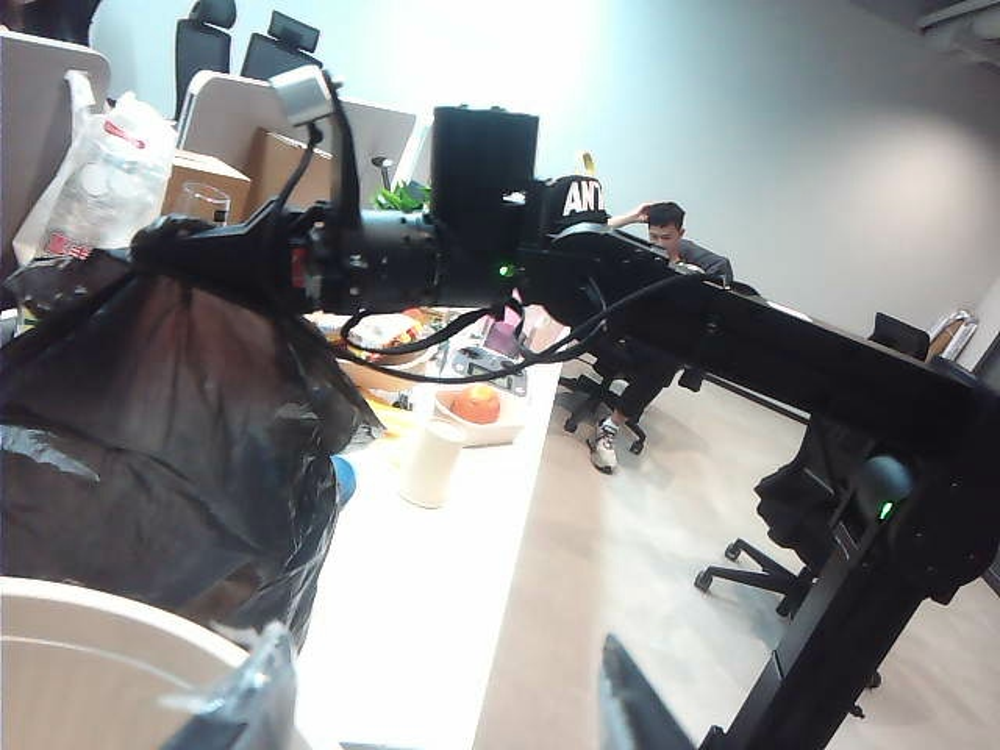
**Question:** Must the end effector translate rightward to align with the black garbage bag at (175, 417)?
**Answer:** No

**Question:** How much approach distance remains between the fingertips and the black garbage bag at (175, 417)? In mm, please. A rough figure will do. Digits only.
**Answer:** 265

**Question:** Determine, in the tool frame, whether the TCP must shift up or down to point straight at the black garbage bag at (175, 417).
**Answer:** down

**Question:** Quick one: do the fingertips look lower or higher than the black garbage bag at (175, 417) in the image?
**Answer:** Lower

